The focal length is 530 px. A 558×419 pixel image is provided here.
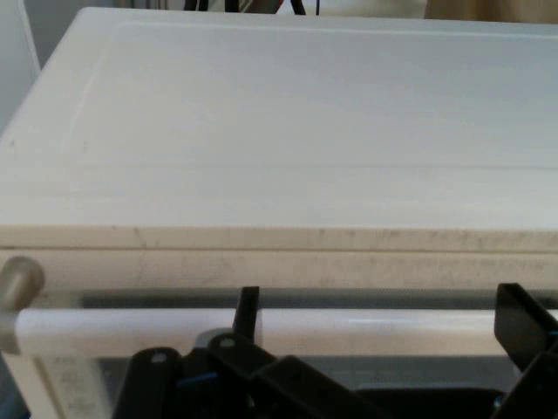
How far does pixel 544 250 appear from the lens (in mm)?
293

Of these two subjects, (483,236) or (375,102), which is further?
(375,102)

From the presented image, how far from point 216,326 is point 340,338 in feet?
0.20

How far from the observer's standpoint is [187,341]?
25.2 centimetres

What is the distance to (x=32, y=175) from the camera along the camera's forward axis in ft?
0.99

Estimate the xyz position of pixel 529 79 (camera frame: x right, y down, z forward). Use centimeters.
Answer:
(19.9, -10.3, 42.4)

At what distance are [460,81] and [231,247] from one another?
248 mm

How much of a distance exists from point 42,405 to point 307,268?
20.9 centimetres

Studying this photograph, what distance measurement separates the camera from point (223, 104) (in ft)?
1.23

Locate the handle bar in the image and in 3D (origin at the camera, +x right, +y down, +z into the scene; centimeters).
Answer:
(366,330), at (4.2, 5.9, 25.7)

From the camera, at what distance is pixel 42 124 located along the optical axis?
33.9 cm

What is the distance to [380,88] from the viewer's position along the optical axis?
40.4 centimetres

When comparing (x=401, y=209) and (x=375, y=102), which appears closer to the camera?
(x=401, y=209)

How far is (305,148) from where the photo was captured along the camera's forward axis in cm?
33.5

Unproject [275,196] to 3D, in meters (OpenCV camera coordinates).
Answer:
(-0.002, -0.007, 0.295)

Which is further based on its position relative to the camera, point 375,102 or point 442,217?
point 375,102

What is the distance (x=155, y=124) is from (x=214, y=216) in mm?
103

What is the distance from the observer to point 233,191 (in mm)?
297
